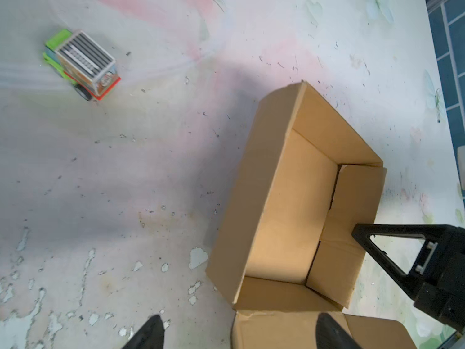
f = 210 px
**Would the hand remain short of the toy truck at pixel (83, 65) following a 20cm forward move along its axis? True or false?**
false

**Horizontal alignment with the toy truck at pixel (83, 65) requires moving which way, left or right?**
left

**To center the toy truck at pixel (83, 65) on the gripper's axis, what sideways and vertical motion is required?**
left: 11.1cm / up: 10.3cm

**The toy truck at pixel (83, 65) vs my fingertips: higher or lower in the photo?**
higher

